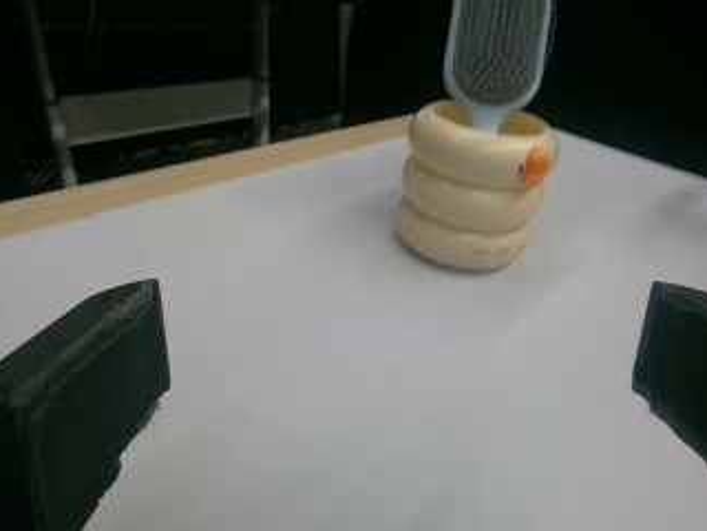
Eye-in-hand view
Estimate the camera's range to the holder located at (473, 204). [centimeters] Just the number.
31.1
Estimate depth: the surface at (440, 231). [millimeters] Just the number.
331
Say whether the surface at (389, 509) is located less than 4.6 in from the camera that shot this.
no
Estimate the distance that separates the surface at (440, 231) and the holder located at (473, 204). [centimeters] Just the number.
3.1
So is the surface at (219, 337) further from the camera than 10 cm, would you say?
yes
